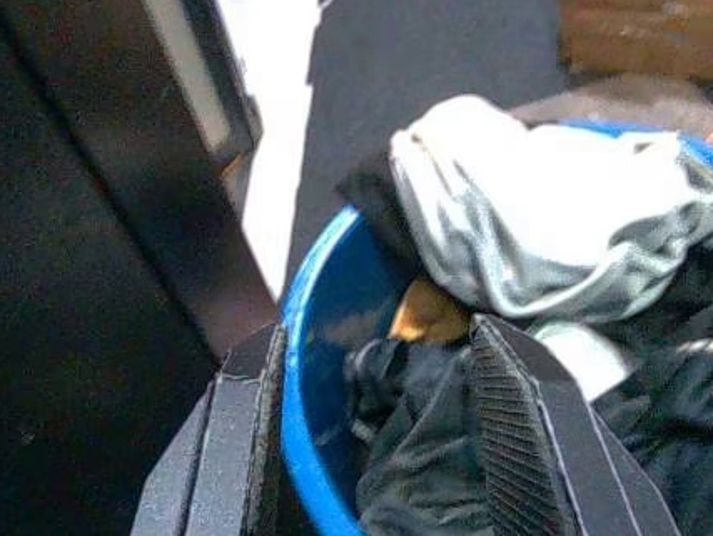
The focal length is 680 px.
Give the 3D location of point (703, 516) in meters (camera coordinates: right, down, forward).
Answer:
(0.137, 0.099, 0.284)

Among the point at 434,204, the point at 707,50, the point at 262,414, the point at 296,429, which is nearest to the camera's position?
the point at 262,414

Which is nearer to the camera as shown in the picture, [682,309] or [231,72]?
[682,309]

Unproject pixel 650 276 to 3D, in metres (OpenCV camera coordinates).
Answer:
(0.157, 0.005, 0.380)

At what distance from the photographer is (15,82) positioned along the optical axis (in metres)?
0.171

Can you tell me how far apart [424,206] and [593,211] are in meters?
0.087

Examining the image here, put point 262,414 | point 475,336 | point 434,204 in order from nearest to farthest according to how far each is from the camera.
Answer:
point 262,414, point 475,336, point 434,204

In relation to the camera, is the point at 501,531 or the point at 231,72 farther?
the point at 231,72

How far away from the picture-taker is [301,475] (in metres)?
0.310

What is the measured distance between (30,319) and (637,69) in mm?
1121

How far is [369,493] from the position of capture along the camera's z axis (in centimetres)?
38.3

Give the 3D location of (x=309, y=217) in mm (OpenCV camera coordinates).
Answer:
(-74, -77, 1052)

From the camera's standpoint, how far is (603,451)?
8.1cm

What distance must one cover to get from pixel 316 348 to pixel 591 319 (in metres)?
0.153

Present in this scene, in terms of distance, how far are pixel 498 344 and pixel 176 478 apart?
0.052m

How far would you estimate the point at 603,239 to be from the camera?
0.356 m

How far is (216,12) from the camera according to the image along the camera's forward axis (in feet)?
3.289

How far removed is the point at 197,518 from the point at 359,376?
339 mm

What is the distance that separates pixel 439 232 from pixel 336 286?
0.231 ft

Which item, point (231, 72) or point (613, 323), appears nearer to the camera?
point (613, 323)

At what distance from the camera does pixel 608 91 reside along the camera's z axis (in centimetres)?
110.5

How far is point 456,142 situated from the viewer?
394 millimetres

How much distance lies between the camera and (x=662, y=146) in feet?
1.285
